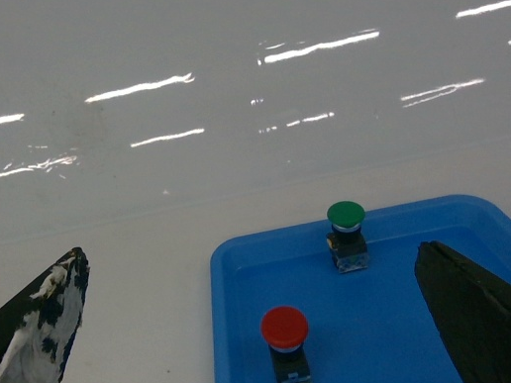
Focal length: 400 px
| required jaw opening for the red button @ x=284, y=324 (cm) | 4 |
| the red button @ x=284, y=324 distance to camera (cm) | 32 |
